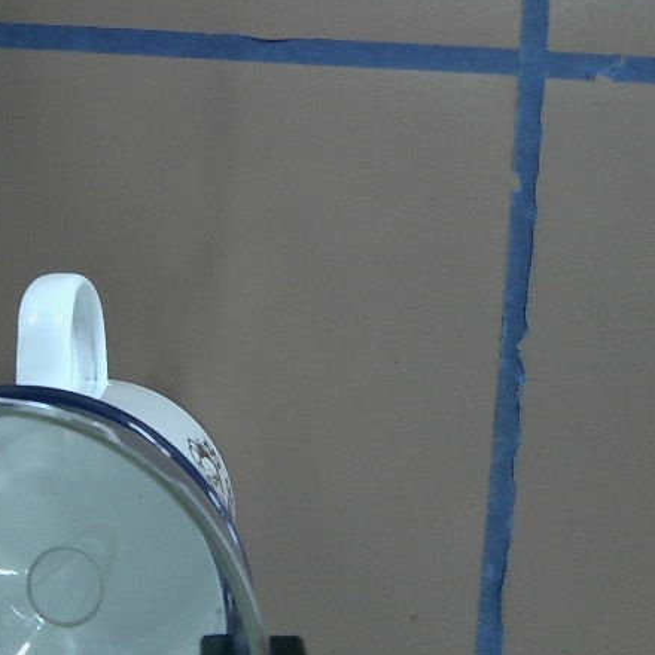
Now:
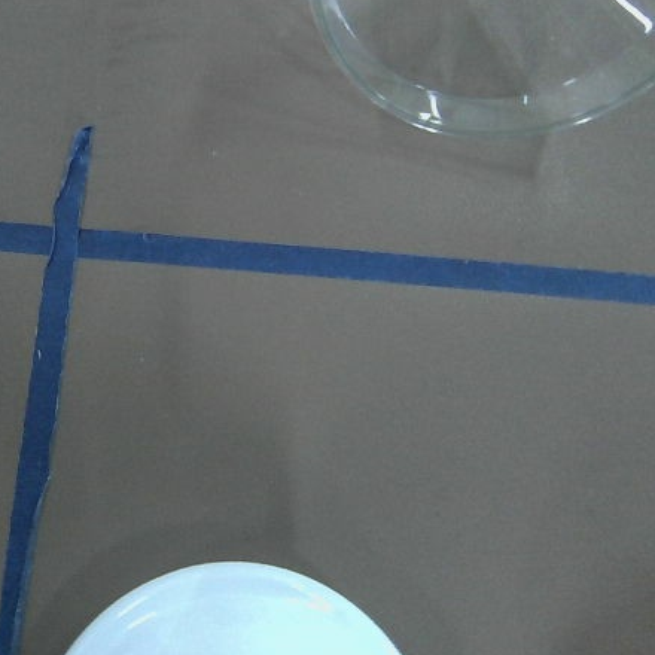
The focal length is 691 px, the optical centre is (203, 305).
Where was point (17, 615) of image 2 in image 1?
out of view
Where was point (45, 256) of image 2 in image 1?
out of view
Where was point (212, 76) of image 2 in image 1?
out of view
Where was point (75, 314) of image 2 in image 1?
out of view
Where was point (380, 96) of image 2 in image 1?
out of view
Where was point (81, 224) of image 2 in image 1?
out of view
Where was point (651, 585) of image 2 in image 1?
out of view
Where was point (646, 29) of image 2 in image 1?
out of view
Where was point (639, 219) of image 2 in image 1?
out of view
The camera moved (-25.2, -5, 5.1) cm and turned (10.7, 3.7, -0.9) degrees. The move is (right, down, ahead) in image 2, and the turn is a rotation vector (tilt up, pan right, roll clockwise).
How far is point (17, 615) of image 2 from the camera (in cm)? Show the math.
In image 1: out of view, so can't triangulate
Depth by eye ≈ 19.8 cm
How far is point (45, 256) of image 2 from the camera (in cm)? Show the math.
In image 1: out of view, so can't triangulate
Depth by eye ≈ 22.0 cm
